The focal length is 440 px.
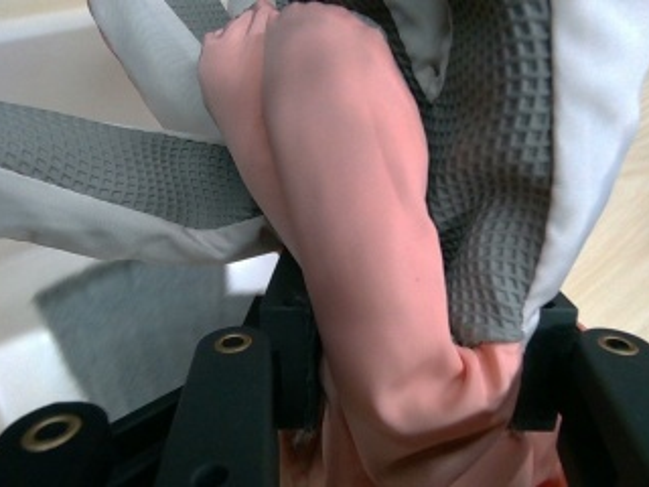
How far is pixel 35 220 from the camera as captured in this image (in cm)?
8.5

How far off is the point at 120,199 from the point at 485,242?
0.223 feet

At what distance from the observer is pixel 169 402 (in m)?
0.071

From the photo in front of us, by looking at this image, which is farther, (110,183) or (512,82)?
(110,183)

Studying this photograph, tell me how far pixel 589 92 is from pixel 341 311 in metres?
0.050

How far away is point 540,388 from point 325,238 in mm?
48

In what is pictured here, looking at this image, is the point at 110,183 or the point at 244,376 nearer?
the point at 244,376

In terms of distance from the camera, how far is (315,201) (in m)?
0.069

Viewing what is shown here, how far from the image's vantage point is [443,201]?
0.249 ft

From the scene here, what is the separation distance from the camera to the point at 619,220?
1.191ft

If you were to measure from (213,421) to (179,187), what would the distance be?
51mm

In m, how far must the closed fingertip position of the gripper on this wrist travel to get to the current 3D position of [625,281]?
0.324

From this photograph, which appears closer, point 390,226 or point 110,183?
point 390,226

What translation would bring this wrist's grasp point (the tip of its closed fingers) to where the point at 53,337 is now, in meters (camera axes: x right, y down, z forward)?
(-0.168, 0.045, 0.142)

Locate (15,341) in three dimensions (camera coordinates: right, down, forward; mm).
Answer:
(-166, 53, 250)

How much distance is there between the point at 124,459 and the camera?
0.213 feet

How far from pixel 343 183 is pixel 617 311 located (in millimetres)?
353

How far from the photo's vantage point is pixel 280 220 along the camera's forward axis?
0.078m

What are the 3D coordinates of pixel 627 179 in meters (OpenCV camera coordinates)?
(0.280, -0.059, 0.383)

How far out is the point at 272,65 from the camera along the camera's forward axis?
70 millimetres

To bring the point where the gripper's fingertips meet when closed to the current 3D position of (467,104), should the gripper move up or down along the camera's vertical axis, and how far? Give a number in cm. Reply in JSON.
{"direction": "up", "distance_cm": 3.0}

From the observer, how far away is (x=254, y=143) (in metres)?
0.076

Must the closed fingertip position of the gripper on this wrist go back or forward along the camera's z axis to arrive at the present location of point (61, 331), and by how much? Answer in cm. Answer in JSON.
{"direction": "forward", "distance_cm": 14.3}

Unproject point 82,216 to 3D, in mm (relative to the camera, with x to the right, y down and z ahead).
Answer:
(-45, -5, 86)

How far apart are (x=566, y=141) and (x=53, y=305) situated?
277mm
